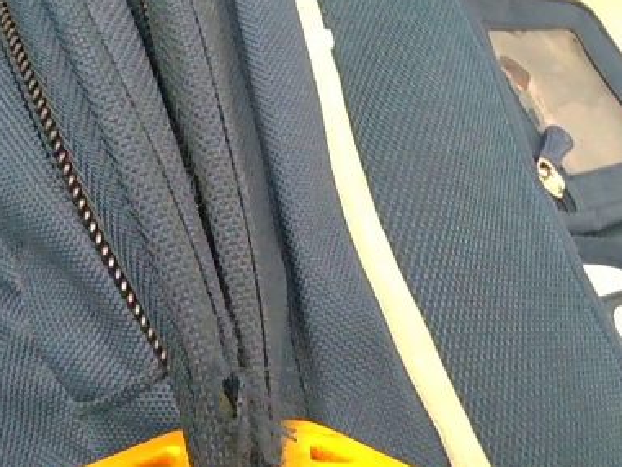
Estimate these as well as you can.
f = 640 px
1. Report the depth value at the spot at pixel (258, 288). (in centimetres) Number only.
8.5
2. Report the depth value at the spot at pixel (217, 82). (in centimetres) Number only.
9.4
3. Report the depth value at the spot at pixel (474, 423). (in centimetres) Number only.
13.5
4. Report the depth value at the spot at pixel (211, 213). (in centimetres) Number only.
8.6
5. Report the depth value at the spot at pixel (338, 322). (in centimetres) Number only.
11.9
